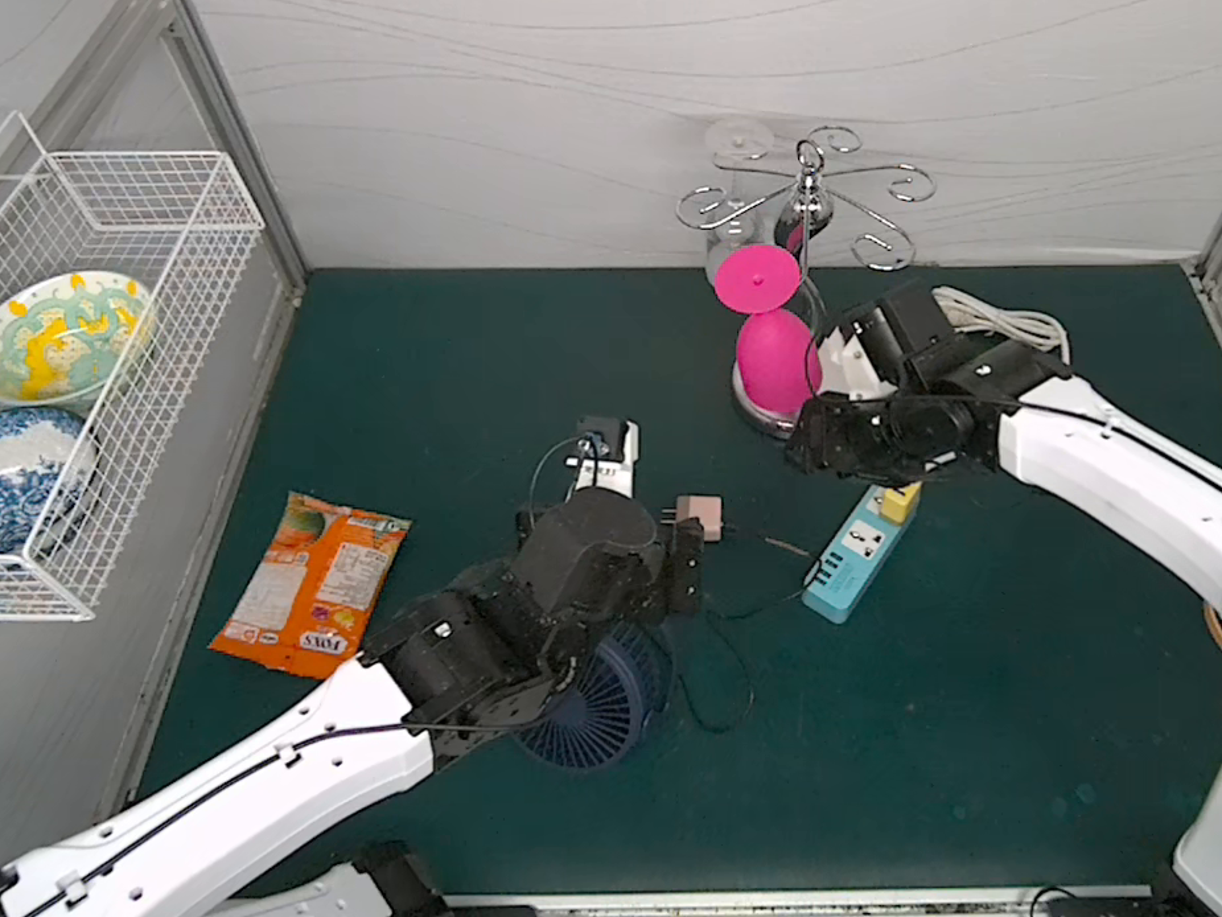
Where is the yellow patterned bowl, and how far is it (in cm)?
(57, 340), 71.5 cm
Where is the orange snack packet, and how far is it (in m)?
(320, 576), 0.935 m
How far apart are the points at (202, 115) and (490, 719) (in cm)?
82.7
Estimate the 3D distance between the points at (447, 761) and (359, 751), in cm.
6.2
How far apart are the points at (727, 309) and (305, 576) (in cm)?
48.9
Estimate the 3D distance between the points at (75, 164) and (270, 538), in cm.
39.6
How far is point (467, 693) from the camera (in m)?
0.512
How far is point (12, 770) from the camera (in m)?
0.758
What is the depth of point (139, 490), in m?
0.644
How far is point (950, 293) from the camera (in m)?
1.192
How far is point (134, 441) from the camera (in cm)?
64.6
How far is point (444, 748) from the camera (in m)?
0.517
